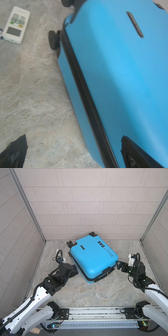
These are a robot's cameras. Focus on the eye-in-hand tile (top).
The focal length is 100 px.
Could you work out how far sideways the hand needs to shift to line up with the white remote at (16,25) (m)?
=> left 0.186 m
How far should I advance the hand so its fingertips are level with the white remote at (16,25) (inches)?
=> roughly 12.7 in
